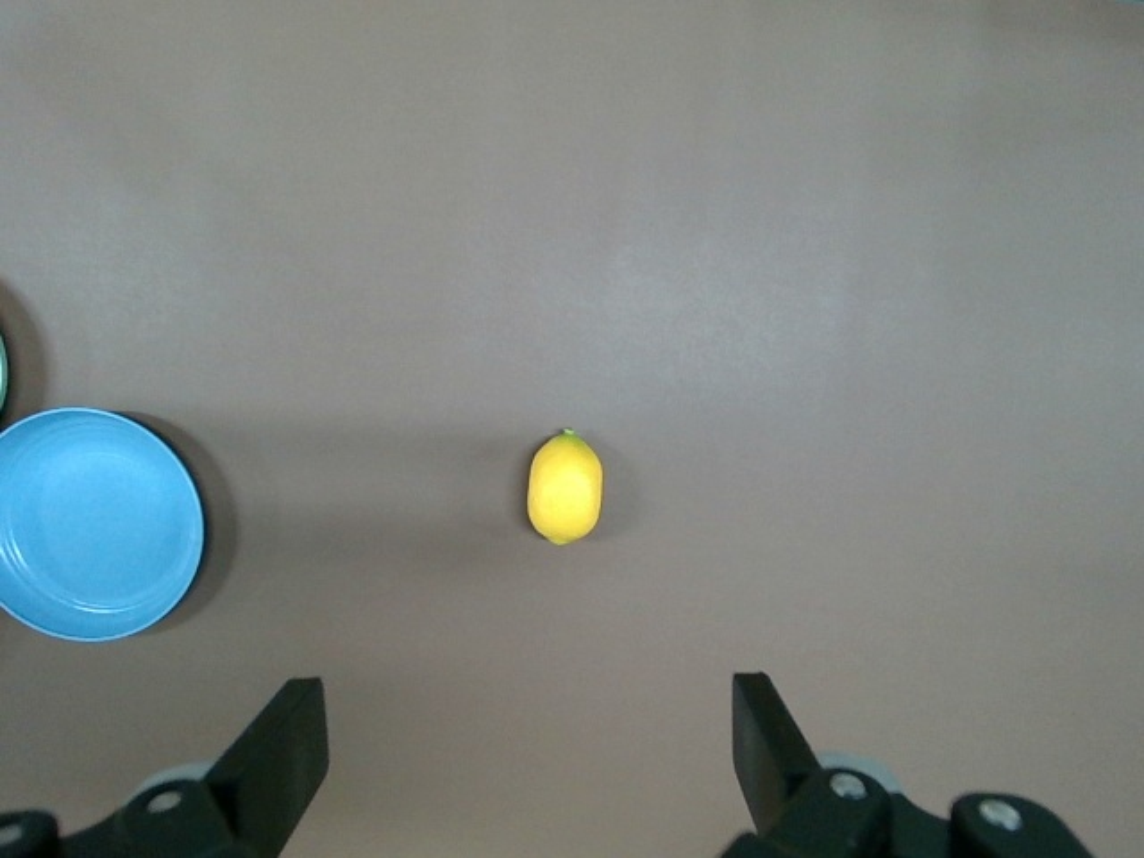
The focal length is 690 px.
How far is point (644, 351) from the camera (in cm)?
58.6
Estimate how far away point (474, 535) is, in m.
0.600
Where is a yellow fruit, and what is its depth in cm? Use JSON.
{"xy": [565, 478], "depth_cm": 53.8}
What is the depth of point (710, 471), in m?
0.596
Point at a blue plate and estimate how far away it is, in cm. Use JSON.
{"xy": [100, 508], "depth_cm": 58.9}
